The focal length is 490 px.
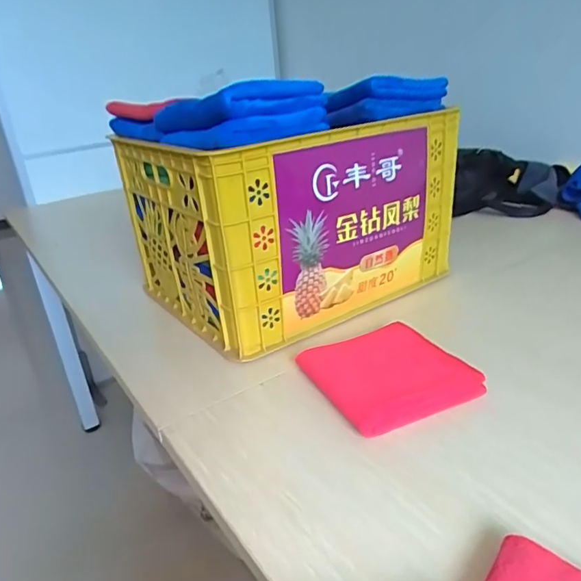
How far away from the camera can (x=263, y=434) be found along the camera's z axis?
54.9 cm

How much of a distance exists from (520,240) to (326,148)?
66.5cm

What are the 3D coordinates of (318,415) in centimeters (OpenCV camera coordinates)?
(3.2, 14.3, 56.4)

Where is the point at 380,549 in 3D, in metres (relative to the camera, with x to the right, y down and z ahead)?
(0.073, 0.211, 0.403)

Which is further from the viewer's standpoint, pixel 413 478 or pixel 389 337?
pixel 389 337

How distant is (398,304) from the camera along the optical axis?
33.46 inches

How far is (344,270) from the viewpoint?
0.77 m

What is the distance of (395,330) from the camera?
0.71 m

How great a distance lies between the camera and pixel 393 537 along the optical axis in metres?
0.41

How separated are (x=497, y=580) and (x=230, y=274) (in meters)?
0.44

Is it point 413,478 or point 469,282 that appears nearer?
point 413,478

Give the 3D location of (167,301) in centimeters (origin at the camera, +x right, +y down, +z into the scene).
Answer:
(-23.1, 2.0, 92.4)

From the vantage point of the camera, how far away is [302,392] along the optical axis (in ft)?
1.99

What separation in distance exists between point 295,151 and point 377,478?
1.411 feet

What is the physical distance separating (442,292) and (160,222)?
1.657 ft

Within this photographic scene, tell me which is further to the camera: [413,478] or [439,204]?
[439,204]

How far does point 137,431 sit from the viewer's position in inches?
58.56

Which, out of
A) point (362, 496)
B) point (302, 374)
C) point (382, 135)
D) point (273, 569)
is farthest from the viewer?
point (382, 135)

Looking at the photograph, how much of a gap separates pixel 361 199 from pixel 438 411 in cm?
34.6

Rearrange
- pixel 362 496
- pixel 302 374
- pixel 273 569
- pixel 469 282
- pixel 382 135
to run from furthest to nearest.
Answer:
pixel 469 282
pixel 382 135
pixel 302 374
pixel 362 496
pixel 273 569

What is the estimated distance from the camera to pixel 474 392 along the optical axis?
575mm

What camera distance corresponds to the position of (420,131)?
81.4 centimetres

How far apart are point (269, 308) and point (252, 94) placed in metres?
0.29
